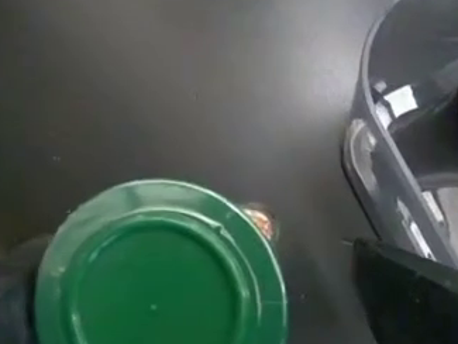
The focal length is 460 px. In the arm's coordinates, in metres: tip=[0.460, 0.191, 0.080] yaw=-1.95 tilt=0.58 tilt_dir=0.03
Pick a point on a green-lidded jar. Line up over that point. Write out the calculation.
Green-lidded jar: pixel (161, 301)
Where the gripper would land: (209, 252)
Error right in the picture ≈ -0.003 m
Error up in the picture ≈ -0.009 m
Picture right, in the arm's axes = (cos(yaw), sin(yaw)) = (cos(-1.95), sin(-1.95)) = (-0.370, -0.929)
Picture up, in the arm's axes = (-sin(yaw), cos(yaw)) = (0.929, -0.370)
Move = error right × picture right + error up × picture up = -0.003 × (-0.370, -0.929) + (-0.009) × (0.929, -0.370) = (-0.007, 0.006) m
Goal = tip + move = (0.460, 0.191) + (-0.007, 0.006) = (0.453, 0.197) m
Distance to move = √((-0.007)² + 0.006²) = 0.009 m
Lined up already (within 0.02 m)? 0.009 < 0.02, so yes
